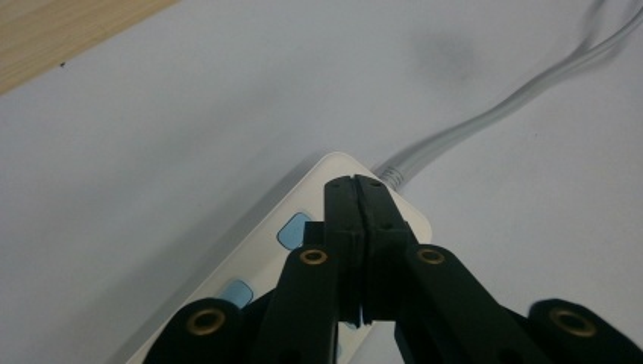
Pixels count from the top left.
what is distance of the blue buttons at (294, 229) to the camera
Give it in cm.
Roughly 15.9 centimeters from the viewpoint.
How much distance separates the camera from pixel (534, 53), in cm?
Around 26.2 centimeters.
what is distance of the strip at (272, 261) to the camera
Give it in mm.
Its depth is about 153 millimeters.
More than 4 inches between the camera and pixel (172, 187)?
Yes.
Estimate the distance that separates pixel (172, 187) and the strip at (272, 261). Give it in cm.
8.0 centimeters or so.
